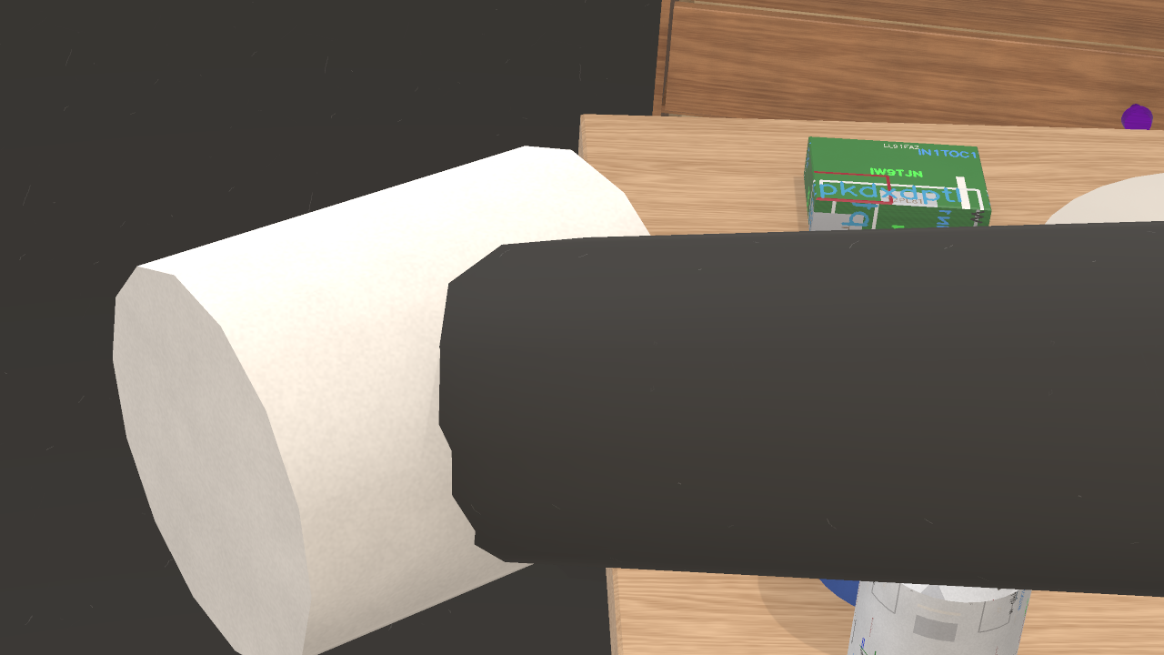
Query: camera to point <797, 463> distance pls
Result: 323mm
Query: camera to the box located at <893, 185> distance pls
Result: 1217mm
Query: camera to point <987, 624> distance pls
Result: 845mm
